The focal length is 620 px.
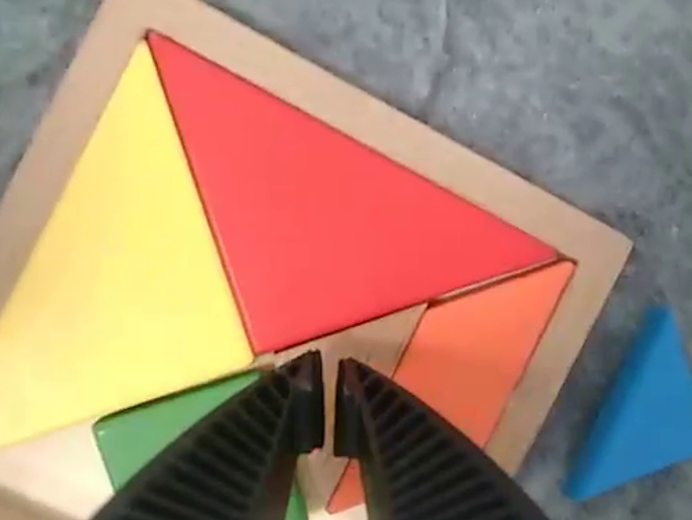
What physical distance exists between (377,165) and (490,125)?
31 millimetres

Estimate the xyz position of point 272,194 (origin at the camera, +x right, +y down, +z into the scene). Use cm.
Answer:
(-1.5, -1.3, 12.9)

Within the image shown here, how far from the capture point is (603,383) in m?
0.145

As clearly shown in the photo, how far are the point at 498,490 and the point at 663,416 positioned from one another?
70 mm

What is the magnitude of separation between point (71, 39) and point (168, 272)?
5.4 centimetres

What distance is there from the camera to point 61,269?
0.420 ft

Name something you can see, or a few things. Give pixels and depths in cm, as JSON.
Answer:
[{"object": "blue wooden triangle", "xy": [641, 412], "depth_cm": 13.7}]

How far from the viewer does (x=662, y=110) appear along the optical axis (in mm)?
145

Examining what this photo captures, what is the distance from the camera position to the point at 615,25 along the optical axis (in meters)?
0.144

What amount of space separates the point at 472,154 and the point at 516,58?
28mm

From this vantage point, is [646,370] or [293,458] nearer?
[293,458]

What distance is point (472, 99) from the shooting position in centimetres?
14.2

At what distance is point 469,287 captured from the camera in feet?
0.435

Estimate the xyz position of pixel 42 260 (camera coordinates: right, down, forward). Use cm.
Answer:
(-6.0, 0.0, 12.8)

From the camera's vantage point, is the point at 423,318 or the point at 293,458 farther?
the point at 423,318

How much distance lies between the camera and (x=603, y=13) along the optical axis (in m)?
0.143

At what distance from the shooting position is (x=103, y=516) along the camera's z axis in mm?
83
